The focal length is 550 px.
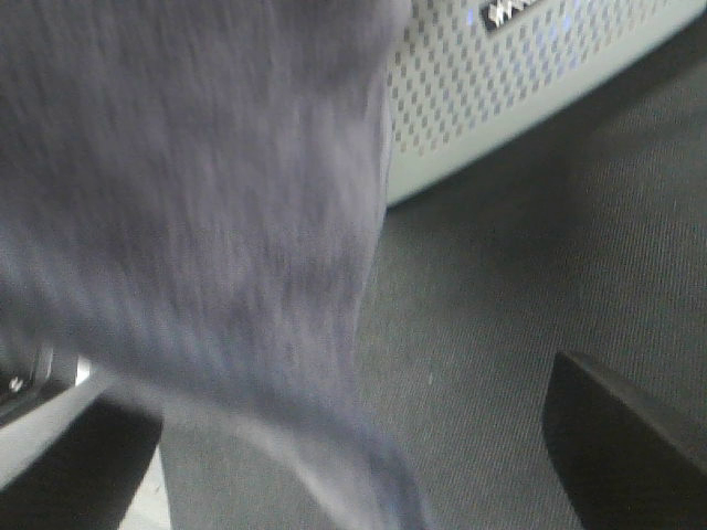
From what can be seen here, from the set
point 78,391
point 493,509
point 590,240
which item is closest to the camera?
point 78,391

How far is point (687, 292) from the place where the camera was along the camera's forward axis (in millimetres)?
280

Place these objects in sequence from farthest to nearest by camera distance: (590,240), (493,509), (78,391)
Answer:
(590,240) > (493,509) > (78,391)

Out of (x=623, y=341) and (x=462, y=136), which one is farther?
(x=462, y=136)

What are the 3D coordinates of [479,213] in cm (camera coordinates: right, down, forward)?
(8.8, -2.3, 38.4)

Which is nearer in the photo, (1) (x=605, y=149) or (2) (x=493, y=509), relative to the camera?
(2) (x=493, y=509)

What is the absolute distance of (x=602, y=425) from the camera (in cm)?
9.8

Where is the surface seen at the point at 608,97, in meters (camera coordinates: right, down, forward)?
(0.185, -0.108, 0.405)

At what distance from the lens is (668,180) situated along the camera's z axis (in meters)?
0.332

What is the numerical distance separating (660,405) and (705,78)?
0.364 metres

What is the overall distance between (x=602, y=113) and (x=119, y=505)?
1.292 ft

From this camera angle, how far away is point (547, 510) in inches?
9.53

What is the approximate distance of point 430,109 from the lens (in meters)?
0.382

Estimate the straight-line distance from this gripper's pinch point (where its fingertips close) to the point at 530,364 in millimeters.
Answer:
197

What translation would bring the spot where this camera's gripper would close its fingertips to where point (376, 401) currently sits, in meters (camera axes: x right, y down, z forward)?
(0.013, 0.058, 0.199)

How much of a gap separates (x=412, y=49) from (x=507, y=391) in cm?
21.6

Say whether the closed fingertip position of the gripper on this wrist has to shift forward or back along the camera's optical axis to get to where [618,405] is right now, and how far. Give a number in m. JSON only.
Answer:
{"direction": "back", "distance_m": 0.027}

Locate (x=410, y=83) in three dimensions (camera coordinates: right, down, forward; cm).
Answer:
(3.8, -10.8, 36.8)

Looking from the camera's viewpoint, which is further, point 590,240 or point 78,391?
point 590,240

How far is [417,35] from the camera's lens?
35.1cm

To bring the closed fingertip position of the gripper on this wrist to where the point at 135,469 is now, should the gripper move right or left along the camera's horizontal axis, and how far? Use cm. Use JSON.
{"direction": "left", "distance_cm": 4.2}

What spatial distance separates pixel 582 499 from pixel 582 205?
0.894 ft

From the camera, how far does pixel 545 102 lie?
40.6 cm

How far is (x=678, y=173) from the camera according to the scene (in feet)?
1.089

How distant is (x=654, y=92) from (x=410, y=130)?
0.171 metres

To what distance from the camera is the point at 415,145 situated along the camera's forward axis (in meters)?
0.396
